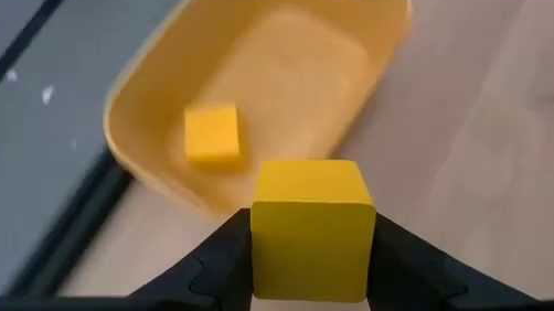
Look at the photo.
Range to the yellow cube at (311, 228)?
[a] 28.4 cm [b] 15.5 cm [c] 8.4 cm
[c] 8.4 cm
Out of the spot at (497, 255) and the spot at (373, 292), which one is the farther away?
[a] the spot at (497, 255) [b] the spot at (373, 292)
[a] the spot at (497, 255)
Which one is farther, camera-wise: the spot at (216, 249) or the spot at (523, 142)?
[a] the spot at (216, 249) [b] the spot at (523, 142)
[b] the spot at (523, 142)
Are the camera and the spot at (435, 297) separated by more than 10 cm?
[a] Yes [b] No
[b] No
